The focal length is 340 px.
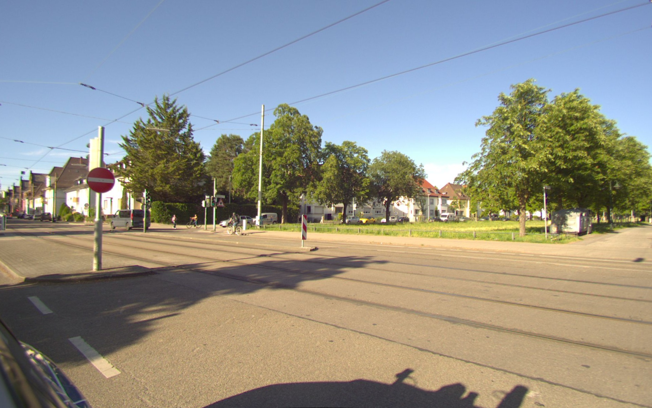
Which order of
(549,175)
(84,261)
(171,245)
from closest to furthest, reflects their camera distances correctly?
(84,261)
(171,245)
(549,175)

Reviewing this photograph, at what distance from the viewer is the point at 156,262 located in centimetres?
1028

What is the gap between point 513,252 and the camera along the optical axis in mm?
15060

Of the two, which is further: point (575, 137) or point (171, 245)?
point (575, 137)

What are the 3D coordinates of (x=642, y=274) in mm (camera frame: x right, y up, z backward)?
(8236, -1773, -8683)

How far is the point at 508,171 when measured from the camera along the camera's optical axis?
59.6 feet

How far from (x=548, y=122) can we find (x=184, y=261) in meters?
18.6

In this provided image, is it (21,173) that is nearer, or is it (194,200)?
(21,173)

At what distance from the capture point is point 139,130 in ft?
145

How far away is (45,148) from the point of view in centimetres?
2121

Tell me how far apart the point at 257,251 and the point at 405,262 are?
6.03m

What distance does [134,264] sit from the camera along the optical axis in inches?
386

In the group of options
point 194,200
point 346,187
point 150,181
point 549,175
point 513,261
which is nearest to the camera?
point 513,261

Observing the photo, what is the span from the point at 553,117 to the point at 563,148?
1.75m

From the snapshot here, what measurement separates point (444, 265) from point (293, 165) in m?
27.7

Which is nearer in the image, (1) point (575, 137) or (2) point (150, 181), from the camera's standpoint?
(1) point (575, 137)

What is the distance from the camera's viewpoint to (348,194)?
139ft

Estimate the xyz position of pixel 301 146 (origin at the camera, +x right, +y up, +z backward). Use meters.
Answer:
(-2.40, 6.66, -41.50)

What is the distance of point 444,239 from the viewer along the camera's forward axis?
2036 cm

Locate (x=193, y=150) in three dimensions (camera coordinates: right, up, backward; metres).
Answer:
(-17.91, 7.12, -47.57)

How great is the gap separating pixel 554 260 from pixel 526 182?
33.3ft

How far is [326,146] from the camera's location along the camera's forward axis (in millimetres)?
44008

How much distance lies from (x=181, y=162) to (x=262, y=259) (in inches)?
1521
